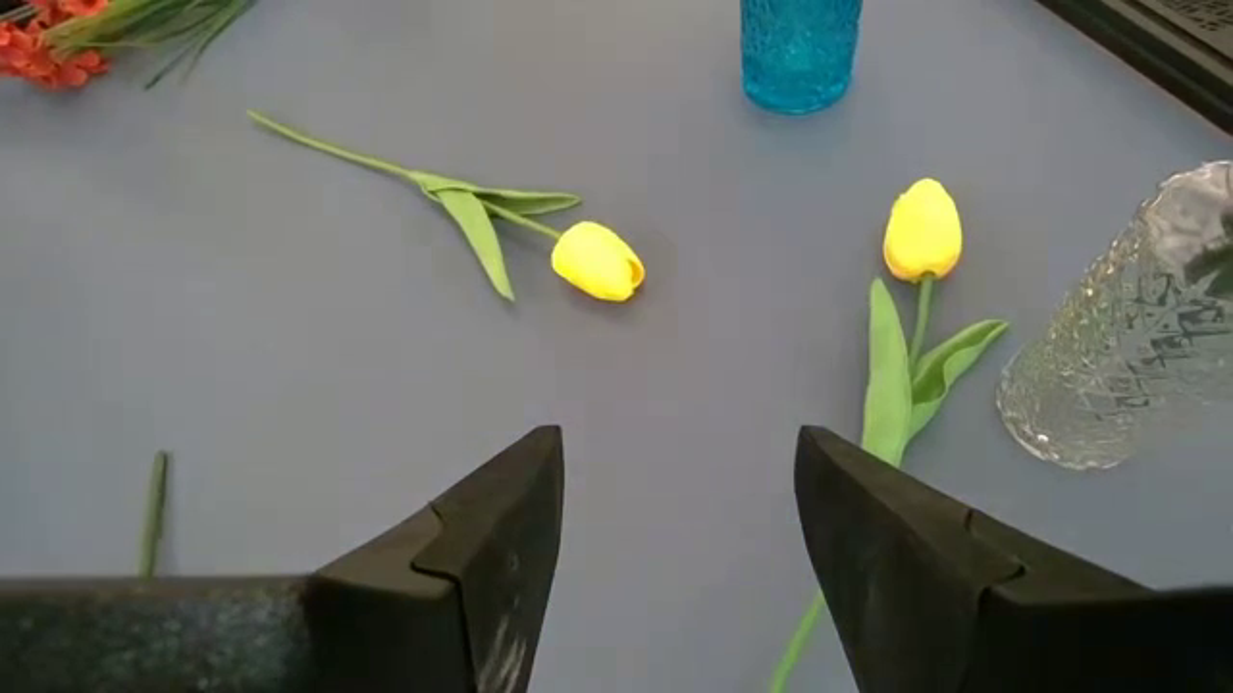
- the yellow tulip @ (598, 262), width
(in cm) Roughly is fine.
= 3
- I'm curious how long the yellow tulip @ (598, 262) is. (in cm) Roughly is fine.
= 5
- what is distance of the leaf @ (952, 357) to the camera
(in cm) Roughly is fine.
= 27
